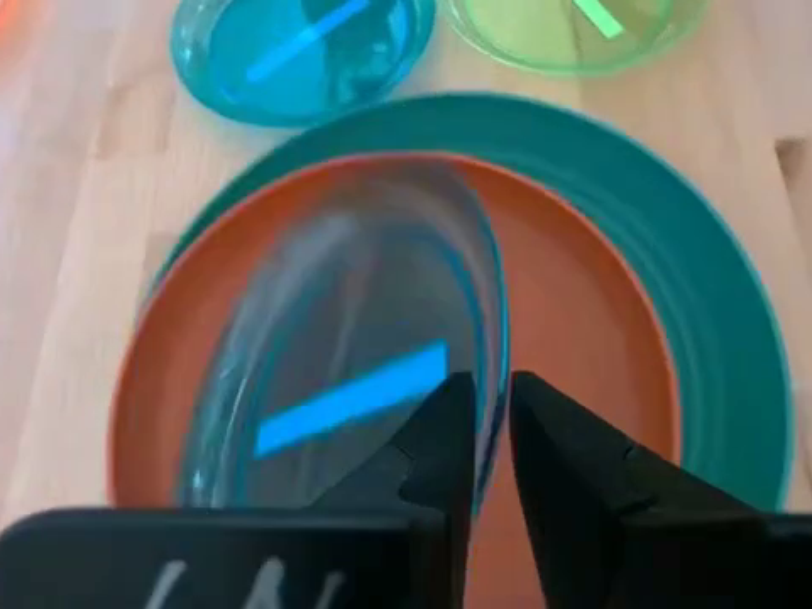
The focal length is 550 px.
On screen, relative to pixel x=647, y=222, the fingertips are lower.
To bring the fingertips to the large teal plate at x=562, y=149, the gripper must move 0.042 meters to the right, 0.040 meters up and 0.152 meters forward.
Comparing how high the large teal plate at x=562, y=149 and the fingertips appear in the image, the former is higher.
